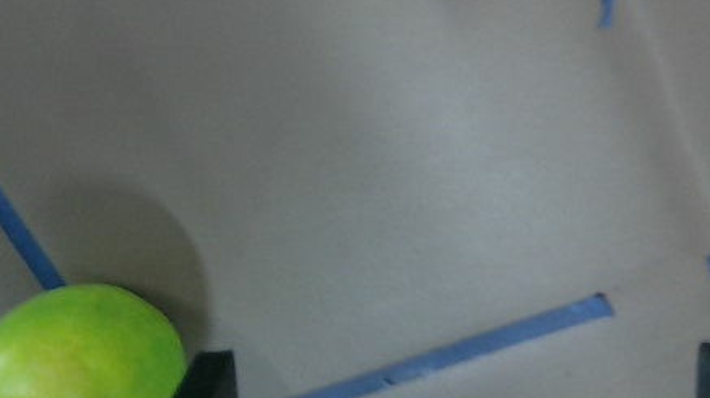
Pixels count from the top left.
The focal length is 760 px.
The sideways and vertical offset from the gripper's axis to the lime-green apple is twelve centimetres left and four centimetres down.
For the fingertips to be even with the lime-green apple, the arm must advance eight centimetres.
